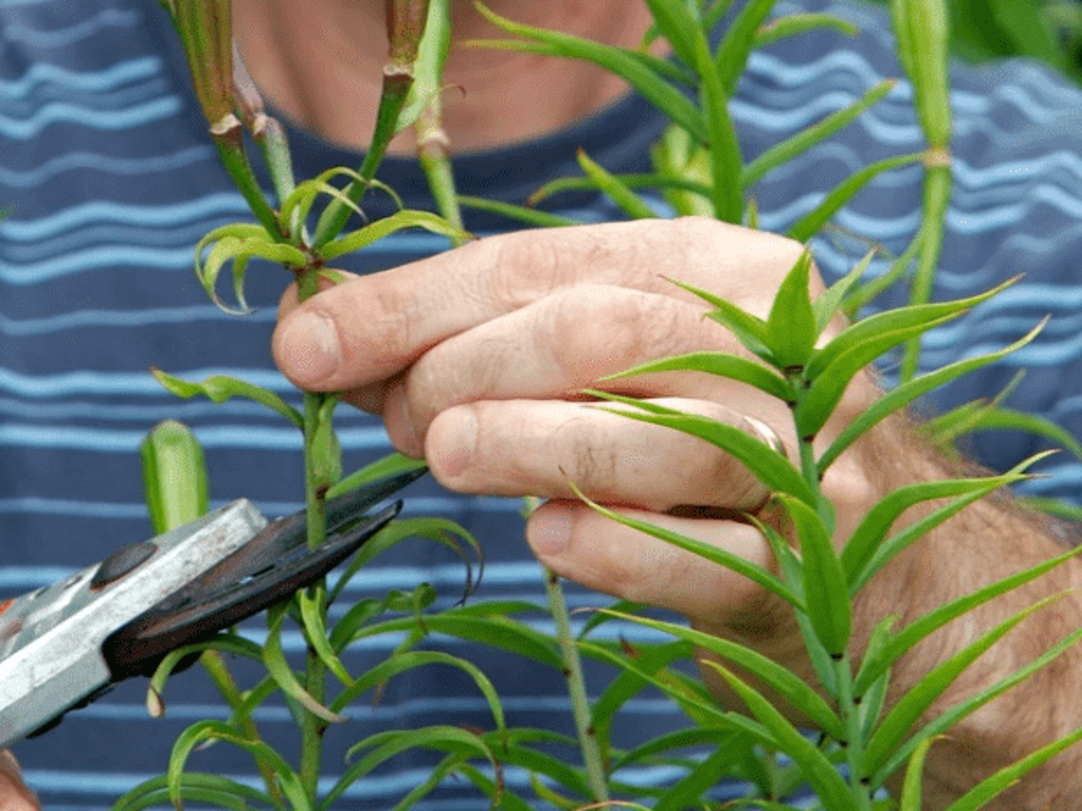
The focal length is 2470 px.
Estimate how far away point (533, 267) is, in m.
0.533
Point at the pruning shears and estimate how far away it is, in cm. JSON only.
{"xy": [108, 627], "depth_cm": 50.0}
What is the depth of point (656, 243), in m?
0.526
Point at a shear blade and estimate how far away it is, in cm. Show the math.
Location: (252, 578)
Edges: (108, 662), (424, 473)
Size in pixels = sqrt((424 - 108)^2 + (662 - 473)^2) = 368 px
Physical size ≈ 7.3 cm
Depth = focal length * physical size / size in pixels = 2470 * 7.3 / 368 = 49.0 cm
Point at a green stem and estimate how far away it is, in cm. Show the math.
Location: (575, 685)
Edges: (533, 499), (603, 801)
Size in pixels = sqrt((603 - 533)^2 + (801 - 499)^2) = 310 px
Physical size ≈ 6.2 cm
Depth = focal length * physical size / size in pixels = 2470 * 6.2 / 310 = 49.4 cm
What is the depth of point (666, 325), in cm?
51.8
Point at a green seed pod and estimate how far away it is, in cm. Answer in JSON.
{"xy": [201, 2], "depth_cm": 42.5}
